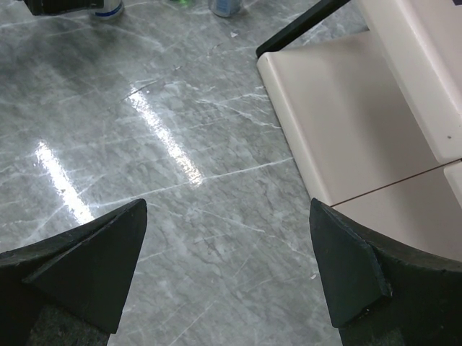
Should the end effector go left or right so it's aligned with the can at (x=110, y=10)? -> Left
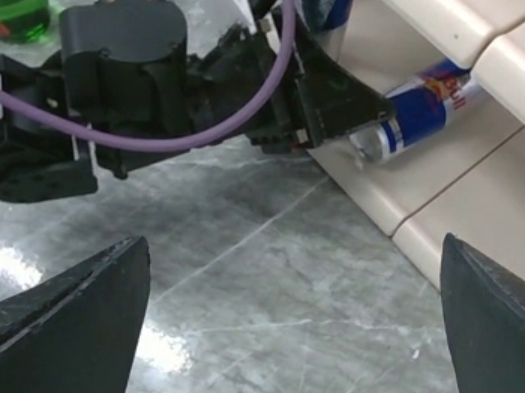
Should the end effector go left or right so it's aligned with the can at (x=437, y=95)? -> Right
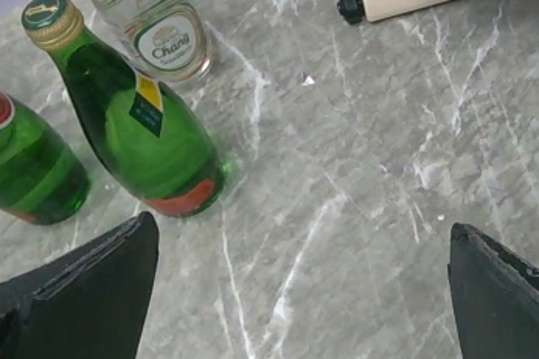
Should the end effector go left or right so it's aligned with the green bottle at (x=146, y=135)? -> Left
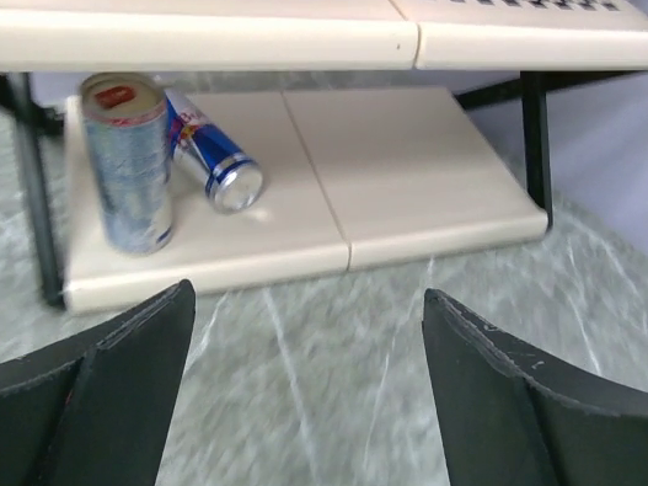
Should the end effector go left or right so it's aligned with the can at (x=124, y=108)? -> Left
